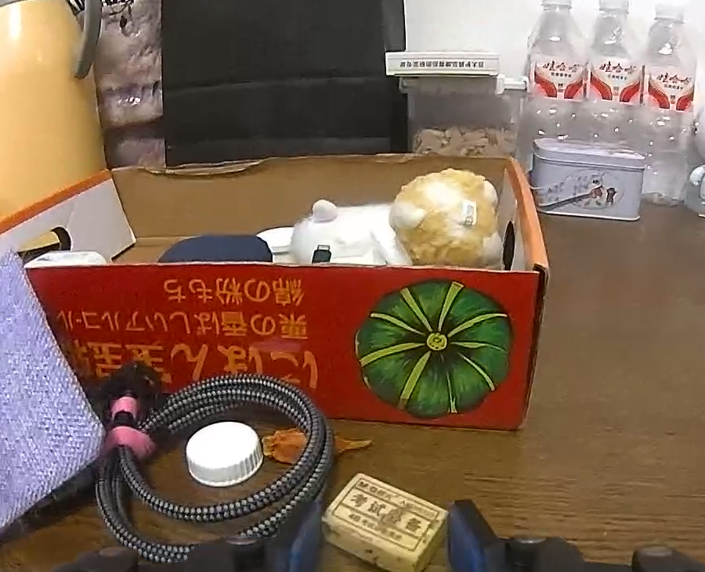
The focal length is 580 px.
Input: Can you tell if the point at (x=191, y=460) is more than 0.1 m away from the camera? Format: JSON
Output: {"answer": true}
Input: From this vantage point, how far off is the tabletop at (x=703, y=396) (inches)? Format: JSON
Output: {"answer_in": 9.6}
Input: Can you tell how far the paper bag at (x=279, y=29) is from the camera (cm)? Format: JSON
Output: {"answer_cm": 55.2}
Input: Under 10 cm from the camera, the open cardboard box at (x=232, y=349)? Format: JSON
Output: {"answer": false}
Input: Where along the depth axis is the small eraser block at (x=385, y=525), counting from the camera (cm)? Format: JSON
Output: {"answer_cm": 14.8}
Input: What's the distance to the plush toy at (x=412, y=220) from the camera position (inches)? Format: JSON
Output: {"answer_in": 11.1}
